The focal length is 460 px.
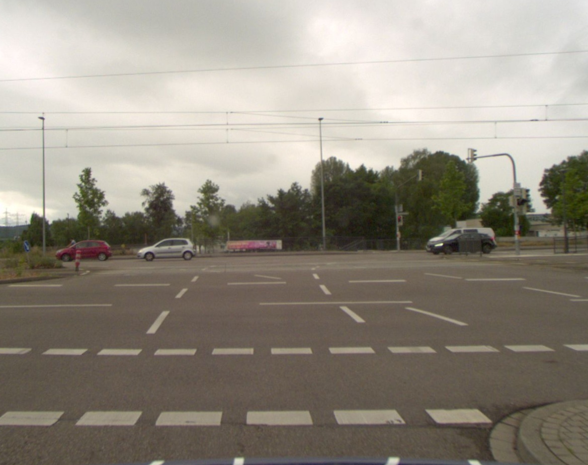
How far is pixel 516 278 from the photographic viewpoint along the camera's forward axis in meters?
14.9

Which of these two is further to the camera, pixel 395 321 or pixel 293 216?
pixel 293 216

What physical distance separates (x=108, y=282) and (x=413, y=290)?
899 centimetres

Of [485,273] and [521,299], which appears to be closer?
[521,299]

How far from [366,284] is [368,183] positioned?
69.7m

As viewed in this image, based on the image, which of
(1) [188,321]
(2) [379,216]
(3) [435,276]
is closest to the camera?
(1) [188,321]

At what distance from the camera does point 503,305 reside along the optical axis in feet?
32.5

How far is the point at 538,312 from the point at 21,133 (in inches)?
650

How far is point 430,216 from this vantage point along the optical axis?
226ft

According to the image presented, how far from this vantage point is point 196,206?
41.7m

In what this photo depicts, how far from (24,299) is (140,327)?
4880 mm

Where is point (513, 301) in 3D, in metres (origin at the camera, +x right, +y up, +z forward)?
(4.52, -1.46, 10.32)

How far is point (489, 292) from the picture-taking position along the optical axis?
11.7 m

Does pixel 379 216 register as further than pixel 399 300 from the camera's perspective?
Yes

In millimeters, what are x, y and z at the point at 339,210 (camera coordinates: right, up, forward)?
(6234, 3282, 70310)

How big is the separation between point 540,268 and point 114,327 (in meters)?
15.7

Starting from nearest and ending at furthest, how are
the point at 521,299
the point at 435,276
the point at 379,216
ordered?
the point at 521,299, the point at 435,276, the point at 379,216

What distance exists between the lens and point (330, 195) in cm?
7120

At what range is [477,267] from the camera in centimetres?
1907

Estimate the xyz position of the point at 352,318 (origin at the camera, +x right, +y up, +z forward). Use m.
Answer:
(1.00, -1.57, 8.59)

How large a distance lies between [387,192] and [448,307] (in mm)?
65719

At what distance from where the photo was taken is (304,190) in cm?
7244

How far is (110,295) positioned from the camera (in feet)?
36.4
